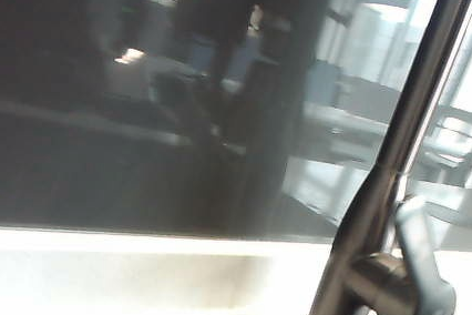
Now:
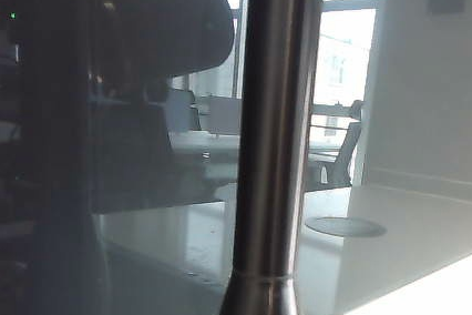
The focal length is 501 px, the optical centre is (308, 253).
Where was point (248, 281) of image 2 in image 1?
[383, 169]
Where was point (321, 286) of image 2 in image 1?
hidden
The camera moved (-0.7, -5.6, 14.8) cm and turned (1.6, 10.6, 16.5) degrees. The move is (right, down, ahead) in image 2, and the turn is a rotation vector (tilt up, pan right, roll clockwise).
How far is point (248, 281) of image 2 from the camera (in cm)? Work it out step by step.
In image 1: (383, 169)
Lens distortion: small
Without the rotation = (383, 169) rotated by (-1.6, -10.6, -16.5) degrees = (266, 179)
Parallax in y = 179 - 281 = -102 px
Pixels from centre = 179 - 253 = -74 px
Depth = (focal length * move down - pixels from centre * move ahead) / parallax = (501 * (-5.6) - (-74) * 14.8) / (-102) = (-2805.6 - (-1095.2)) / (-102) = -1710.4 / (-102) = 16.8 cm
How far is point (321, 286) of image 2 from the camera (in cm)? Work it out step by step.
In image 1: hidden, so can't triangulate
Depth by eye ~ 37.3 cm
